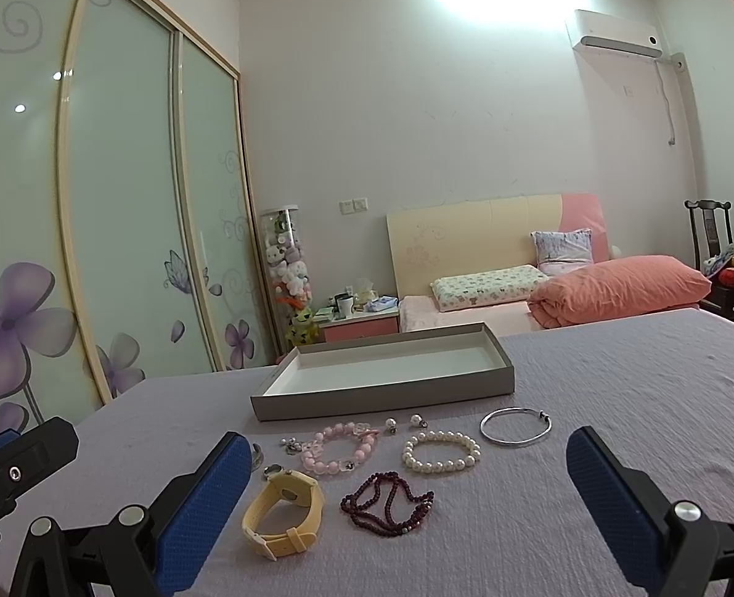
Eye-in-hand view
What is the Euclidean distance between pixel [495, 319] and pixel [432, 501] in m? about 1.546 m
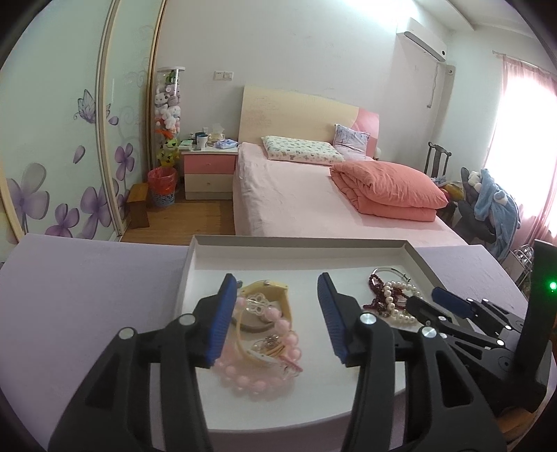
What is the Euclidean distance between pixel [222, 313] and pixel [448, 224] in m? about 2.736 m
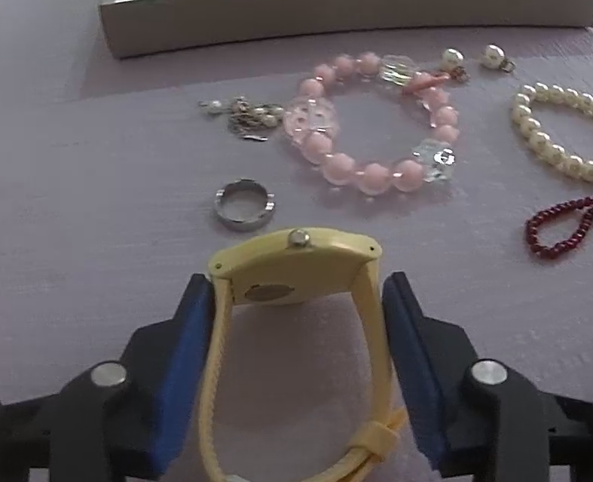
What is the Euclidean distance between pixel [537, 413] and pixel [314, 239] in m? about 0.069 m
